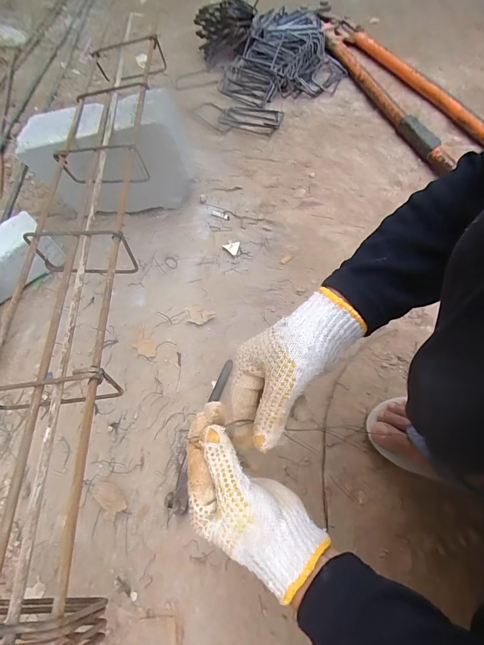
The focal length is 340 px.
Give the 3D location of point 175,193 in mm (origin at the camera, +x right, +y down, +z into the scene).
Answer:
(-136, -267, 696)

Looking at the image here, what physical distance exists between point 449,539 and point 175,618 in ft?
1.12

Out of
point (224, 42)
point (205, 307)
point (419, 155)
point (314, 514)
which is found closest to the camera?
point (314, 514)

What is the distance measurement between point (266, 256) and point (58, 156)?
0.39 meters

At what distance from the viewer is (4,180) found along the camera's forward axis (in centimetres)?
83.4

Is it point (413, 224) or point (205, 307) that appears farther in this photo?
point (205, 307)

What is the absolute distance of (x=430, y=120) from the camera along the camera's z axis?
30.52 inches

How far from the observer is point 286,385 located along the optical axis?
0.858 feet

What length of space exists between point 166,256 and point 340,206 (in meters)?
0.37

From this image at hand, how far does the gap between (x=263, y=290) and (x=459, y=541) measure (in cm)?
44.5

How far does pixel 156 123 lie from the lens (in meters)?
0.57

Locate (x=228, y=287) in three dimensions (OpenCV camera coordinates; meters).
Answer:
(-0.026, -0.066, 0.629)

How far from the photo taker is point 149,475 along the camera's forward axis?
0.48 m

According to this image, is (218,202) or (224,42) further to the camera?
(224,42)

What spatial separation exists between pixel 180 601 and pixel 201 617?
0.097 feet

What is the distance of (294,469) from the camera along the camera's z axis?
470 mm

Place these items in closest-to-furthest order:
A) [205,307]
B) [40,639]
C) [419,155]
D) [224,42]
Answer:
1. [40,639]
2. [205,307]
3. [419,155]
4. [224,42]

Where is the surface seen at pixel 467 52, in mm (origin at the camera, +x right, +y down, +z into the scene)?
(561, -673, 842)

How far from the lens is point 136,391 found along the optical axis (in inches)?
21.41

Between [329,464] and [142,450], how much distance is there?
10.53 inches

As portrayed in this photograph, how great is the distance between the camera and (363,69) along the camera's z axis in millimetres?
853

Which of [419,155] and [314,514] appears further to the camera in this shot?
[419,155]

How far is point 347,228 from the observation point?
65.9cm
